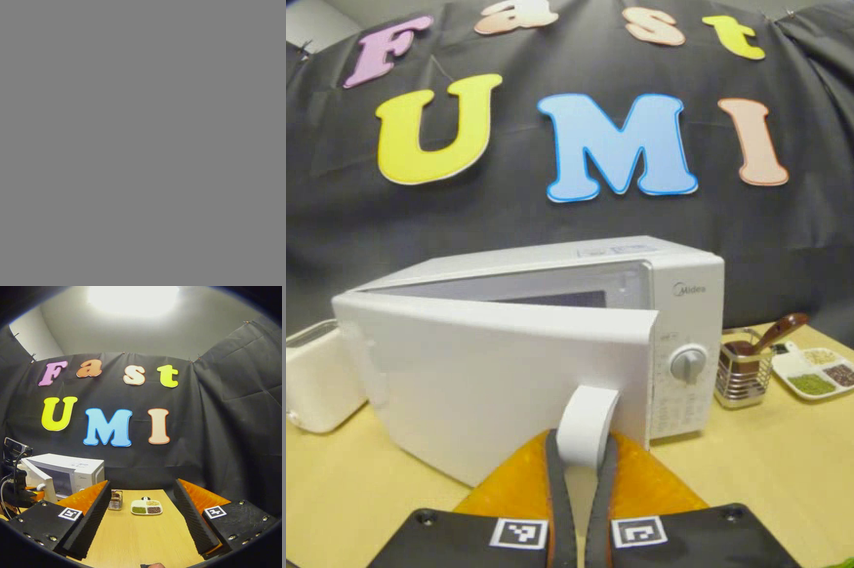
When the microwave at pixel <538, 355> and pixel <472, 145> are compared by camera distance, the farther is pixel <472, 145>.
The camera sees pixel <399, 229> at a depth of 66 cm.
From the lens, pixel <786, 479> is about 23 cm away.
